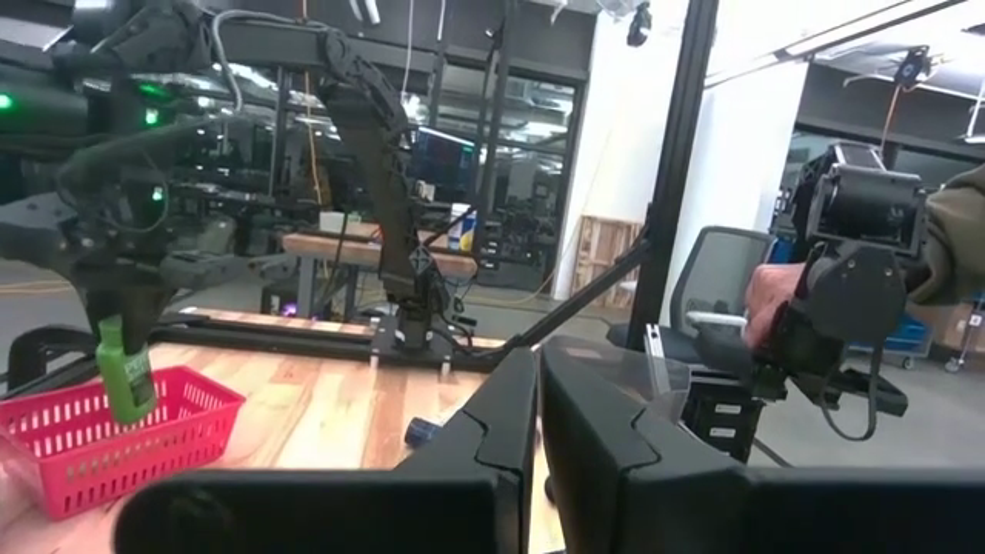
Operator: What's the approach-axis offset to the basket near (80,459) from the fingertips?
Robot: 18.5 centimetres.
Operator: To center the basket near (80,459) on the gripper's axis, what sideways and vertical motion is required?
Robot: Aligning the claw with the basket near (80,459) in gripper coordinates takes 30.2 centimetres to the left and 18.0 centimetres down.
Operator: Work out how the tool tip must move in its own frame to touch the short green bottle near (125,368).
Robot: Move 32.2 centimetres to the left, 15.4 centimetres down and 26.6 centimetres forward.
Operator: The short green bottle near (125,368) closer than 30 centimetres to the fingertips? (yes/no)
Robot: No
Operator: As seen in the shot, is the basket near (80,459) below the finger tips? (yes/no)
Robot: Yes.
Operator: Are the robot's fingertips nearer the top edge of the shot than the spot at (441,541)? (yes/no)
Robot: Yes.
